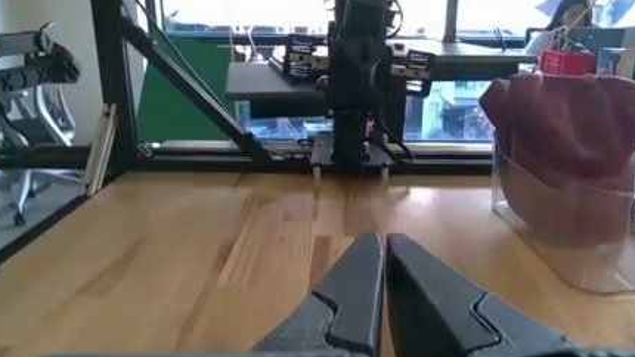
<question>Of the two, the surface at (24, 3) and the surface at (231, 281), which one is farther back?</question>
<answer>the surface at (24, 3)</answer>
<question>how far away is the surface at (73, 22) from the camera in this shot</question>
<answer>320.0 centimeters</answer>
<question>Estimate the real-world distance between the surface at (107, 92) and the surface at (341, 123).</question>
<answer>35.9 centimeters</answer>
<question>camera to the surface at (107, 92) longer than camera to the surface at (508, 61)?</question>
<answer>no</answer>
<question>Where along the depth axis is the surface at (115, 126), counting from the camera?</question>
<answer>74.7 centimeters</answer>
